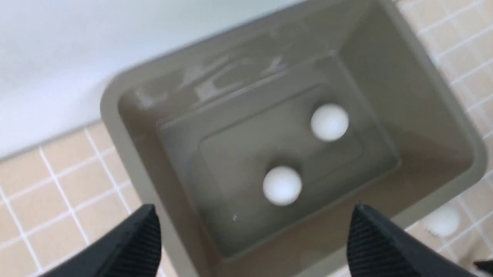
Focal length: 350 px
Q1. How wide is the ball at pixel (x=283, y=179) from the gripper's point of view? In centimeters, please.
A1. 3.9 cm

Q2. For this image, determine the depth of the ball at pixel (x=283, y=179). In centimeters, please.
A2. 34.6 cm

